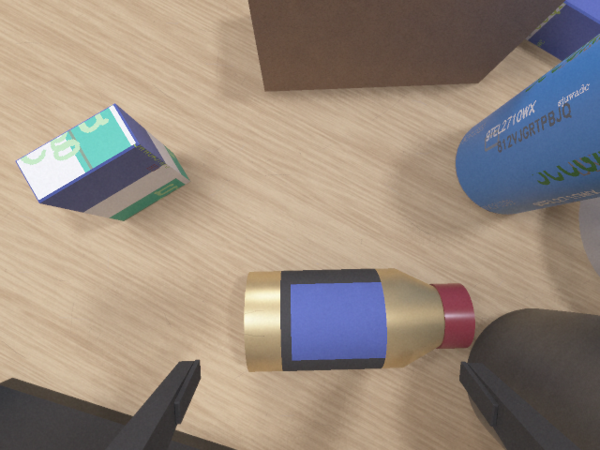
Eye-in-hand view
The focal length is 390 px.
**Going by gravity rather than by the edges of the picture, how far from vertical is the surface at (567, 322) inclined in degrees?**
3 degrees

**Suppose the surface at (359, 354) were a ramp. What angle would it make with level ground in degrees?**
33 degrees

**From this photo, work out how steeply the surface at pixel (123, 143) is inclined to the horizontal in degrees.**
1 degree

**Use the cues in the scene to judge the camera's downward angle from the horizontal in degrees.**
85 degrees

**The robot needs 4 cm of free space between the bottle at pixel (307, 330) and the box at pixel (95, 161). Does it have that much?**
Yes

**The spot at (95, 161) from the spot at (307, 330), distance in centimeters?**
10 cm

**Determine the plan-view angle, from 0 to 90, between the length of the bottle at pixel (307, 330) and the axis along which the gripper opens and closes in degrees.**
2 degrees

